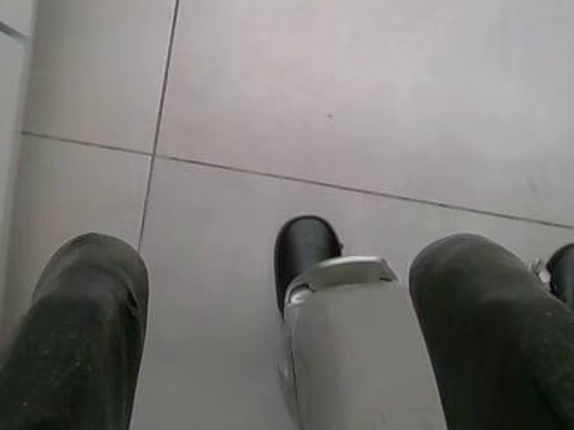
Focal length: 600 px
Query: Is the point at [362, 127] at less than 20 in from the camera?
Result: no
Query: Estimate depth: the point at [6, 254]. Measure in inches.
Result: 23.4 in
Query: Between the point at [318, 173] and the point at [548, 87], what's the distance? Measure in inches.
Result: 9.5 in
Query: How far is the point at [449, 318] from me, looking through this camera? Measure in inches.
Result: 3.6 in
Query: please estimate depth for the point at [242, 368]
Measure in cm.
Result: 62.6 cm
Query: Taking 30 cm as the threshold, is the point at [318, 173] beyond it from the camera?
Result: yes
